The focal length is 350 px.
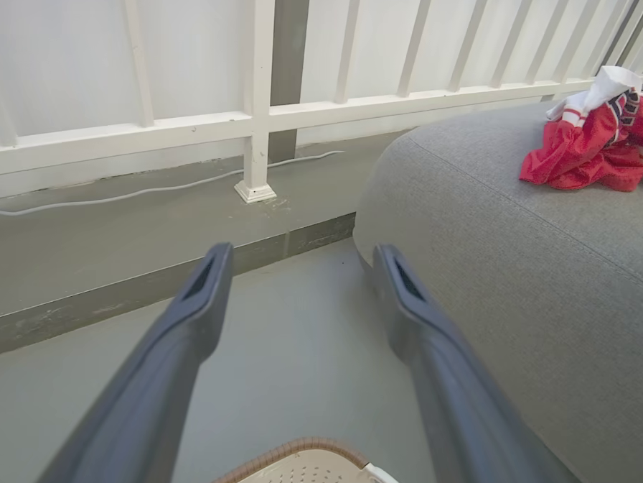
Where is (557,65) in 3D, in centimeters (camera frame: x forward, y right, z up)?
(130.2, 86.1, 64.6)

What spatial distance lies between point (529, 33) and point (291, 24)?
81.5cm

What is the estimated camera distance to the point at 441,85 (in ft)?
3.531

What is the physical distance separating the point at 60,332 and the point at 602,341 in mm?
703

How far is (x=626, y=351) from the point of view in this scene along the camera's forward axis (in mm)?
337

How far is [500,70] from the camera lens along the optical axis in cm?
105.1

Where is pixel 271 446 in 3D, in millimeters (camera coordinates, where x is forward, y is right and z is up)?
(459, -66, -272)

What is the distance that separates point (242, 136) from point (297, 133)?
0.354 meters

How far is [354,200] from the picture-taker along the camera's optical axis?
0.809 meters

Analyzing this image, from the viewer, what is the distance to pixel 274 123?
0.681 meters

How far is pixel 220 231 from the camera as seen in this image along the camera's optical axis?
25.87 inches

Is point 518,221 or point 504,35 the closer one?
point 518,221

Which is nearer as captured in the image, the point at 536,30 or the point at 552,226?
the point at 552,226

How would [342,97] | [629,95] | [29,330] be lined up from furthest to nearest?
[342,97], [29,330], [629,95]

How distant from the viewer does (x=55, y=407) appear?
1.441 ft

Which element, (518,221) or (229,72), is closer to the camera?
(518,221)

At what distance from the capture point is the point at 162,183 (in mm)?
754

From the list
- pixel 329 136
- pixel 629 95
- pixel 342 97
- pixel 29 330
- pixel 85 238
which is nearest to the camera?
pixel 629 95

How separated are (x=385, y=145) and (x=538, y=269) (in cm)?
75.8

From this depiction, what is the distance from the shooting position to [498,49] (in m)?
1.110

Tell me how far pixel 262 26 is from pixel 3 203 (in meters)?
0.609

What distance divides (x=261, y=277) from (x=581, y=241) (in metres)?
0.499

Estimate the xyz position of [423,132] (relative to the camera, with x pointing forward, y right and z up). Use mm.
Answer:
(520, 149, 160)
